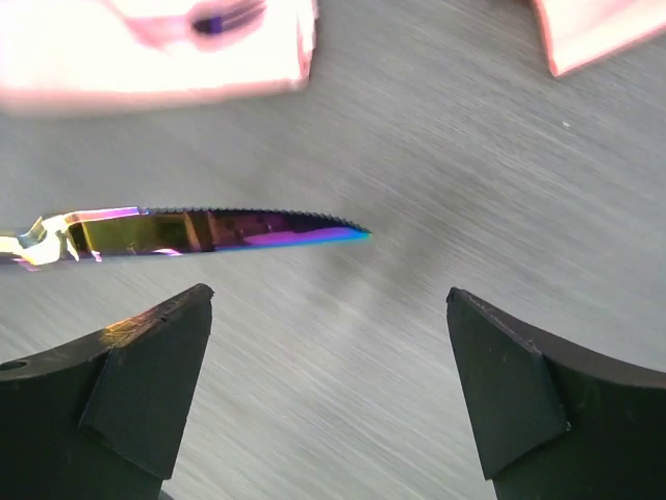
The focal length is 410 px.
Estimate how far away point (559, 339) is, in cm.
9.7
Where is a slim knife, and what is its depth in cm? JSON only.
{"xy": [86, 234], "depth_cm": 14.1}
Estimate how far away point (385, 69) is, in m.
0.268
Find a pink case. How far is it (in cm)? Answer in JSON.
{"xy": [75, 56], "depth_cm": 31.4}
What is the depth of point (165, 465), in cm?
11.1
